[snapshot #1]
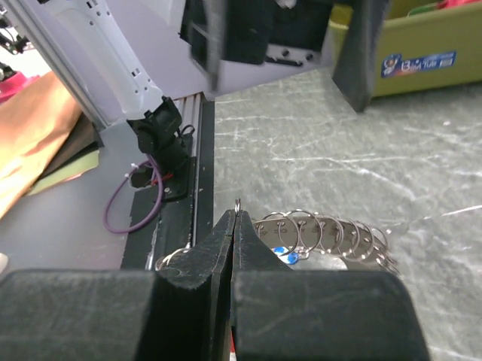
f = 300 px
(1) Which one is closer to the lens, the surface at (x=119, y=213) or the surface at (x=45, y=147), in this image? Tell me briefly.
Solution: The surface at (x=119, y=213) is nearer.
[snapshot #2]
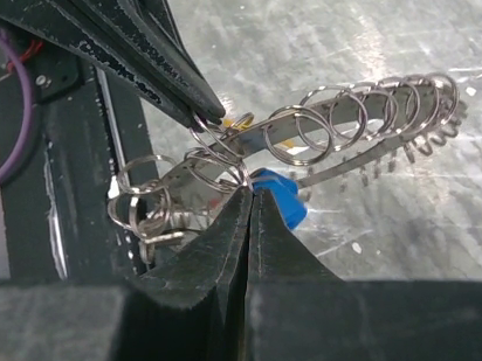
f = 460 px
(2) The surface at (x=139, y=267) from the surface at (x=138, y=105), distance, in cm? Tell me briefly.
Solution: 14.4 cm or so.
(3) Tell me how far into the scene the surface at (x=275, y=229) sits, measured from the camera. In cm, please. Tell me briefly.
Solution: 10.6 cm or so.
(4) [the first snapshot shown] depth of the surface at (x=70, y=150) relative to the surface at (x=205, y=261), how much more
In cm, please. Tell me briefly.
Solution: Around 68.7 cm deeper.
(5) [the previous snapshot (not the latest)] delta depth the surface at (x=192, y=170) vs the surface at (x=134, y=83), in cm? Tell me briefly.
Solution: Something like 13.0 cm.
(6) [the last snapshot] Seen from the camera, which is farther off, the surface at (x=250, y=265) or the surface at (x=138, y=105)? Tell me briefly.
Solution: My answer is the surface at (x=138, y=105).
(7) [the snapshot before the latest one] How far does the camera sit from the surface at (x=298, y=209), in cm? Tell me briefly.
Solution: The camera is 46.7 cm from the surface at (x=298, y=209).
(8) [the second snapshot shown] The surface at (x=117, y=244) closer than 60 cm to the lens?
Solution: yes
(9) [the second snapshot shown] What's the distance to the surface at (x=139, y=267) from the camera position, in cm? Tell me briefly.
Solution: Looks like 38.5 cm.
